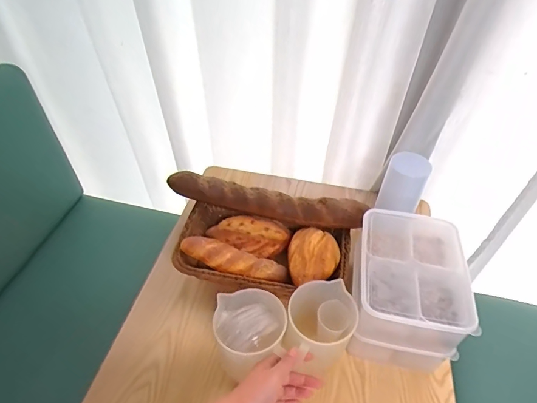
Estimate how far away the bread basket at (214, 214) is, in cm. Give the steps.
Endpoints: (178, 239), (345, 271)
Real size ≈ 35.9 cm
Apparent size = √((345 - 178)² + (271 - 239)²) = 170 px
Focal length ≈ 390 px
Distance from the camera = focal length × real size / apparent size = 390 × 35.9 / 170 = 82.4 cm
